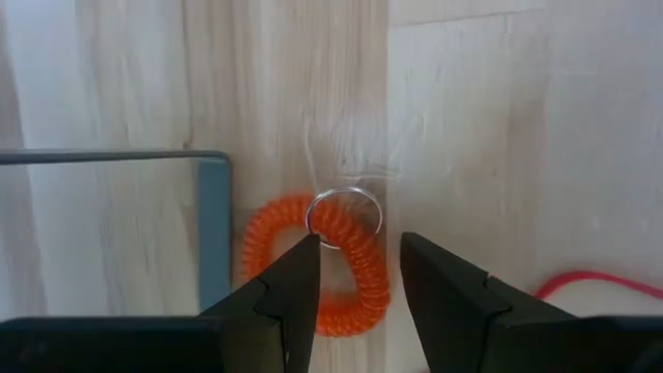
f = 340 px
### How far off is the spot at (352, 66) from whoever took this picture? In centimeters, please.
10.9 centimeters.

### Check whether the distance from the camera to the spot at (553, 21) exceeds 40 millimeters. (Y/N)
Y.

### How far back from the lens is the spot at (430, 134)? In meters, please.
0.104 meters.

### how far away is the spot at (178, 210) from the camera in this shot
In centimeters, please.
13.7 centimeters.

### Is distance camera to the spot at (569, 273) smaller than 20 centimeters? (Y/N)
Y.

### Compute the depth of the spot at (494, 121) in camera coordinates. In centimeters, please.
9.8 centimeters.

